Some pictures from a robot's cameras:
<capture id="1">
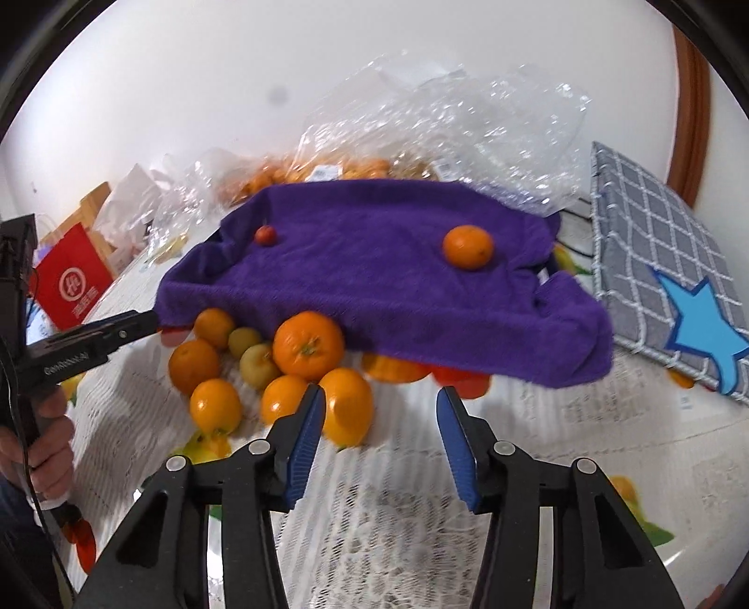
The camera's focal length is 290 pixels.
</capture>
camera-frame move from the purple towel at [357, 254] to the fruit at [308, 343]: 1.9 centimeters left, 7.3 centimeters down and 10.5 centimeters back
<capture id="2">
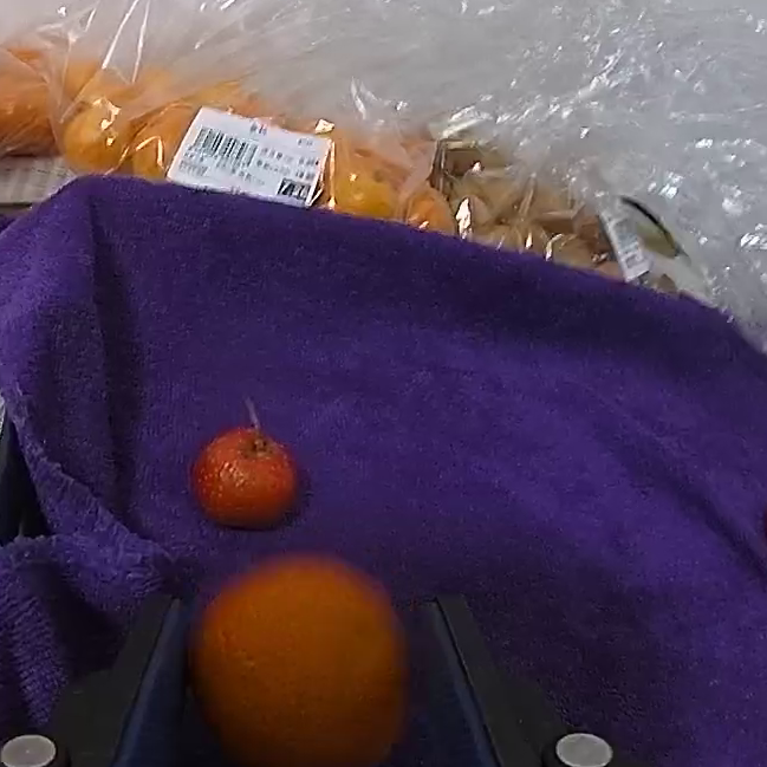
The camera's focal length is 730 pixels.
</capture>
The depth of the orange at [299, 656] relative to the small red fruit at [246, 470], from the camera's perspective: closer.
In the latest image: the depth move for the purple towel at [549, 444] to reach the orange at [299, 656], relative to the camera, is closer
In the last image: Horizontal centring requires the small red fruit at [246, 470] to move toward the right.
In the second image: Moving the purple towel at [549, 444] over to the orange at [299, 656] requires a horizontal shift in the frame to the left.
